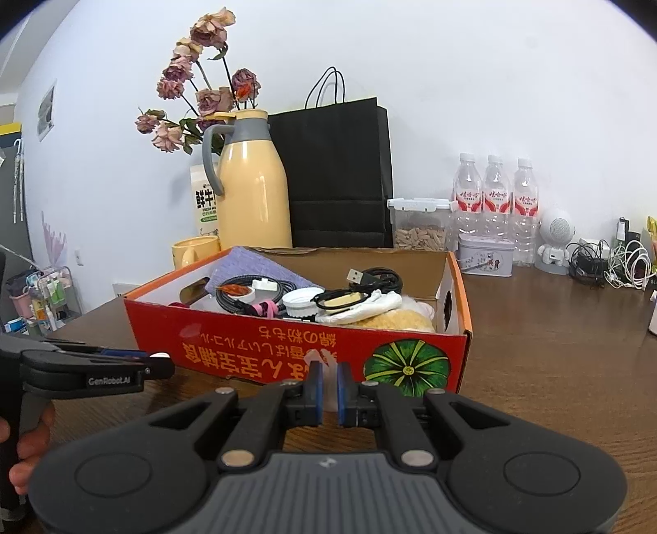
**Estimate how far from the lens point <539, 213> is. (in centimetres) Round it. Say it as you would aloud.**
Fifty-two centimetres.

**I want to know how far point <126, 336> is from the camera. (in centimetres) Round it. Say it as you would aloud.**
Thirty-five centimetres.

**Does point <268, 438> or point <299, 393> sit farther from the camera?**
Point <299, 393>.

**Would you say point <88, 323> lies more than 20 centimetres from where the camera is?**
Yes.

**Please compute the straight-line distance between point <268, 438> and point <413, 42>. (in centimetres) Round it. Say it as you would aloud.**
Seventy-six centimetres.

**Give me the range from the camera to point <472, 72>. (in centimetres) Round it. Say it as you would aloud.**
Forty-seven centimetres.

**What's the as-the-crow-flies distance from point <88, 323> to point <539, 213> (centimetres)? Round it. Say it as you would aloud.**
Eighty-eight centimetres.

